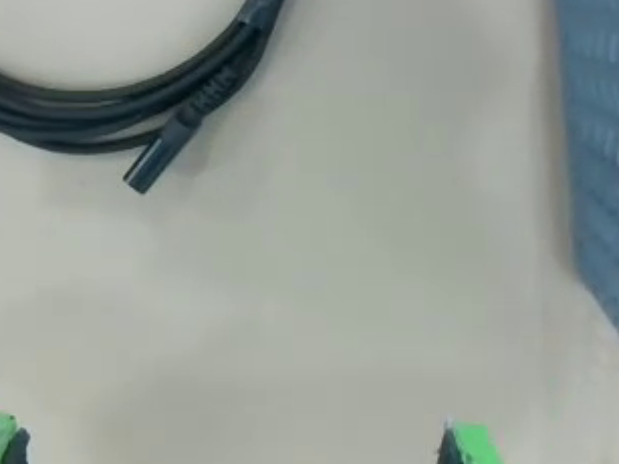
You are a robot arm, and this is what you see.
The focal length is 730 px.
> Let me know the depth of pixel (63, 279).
~11.5 in
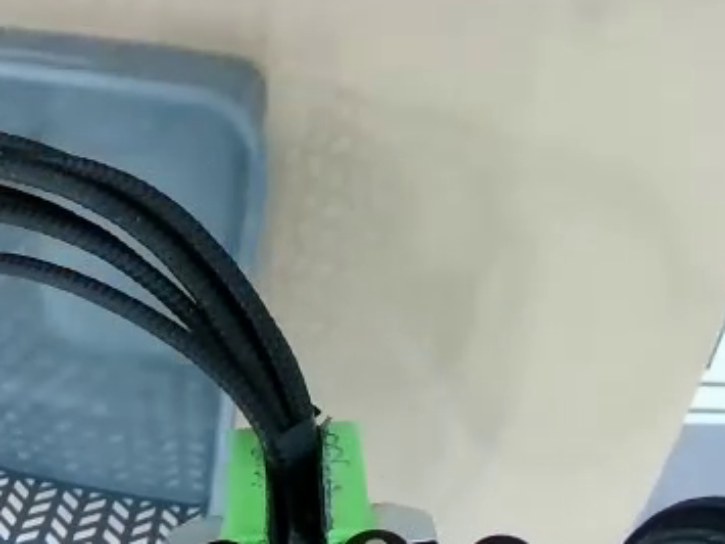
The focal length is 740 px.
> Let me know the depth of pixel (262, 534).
~4.5 in
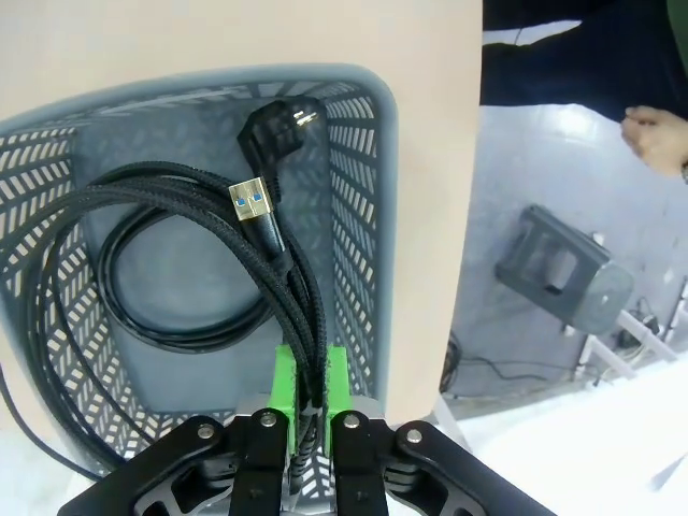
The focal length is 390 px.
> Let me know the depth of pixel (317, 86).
~7.3 in
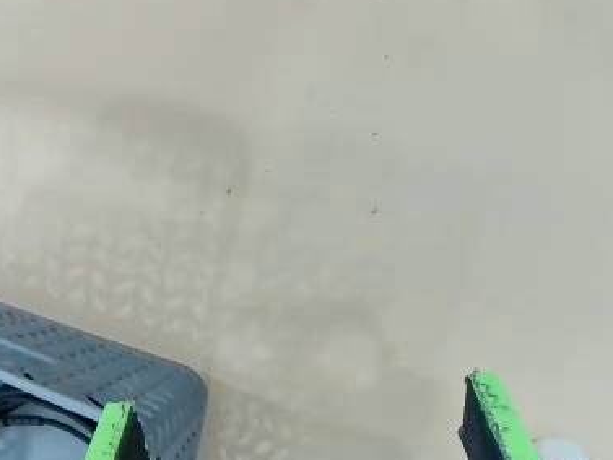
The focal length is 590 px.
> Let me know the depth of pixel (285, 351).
~13.1 in
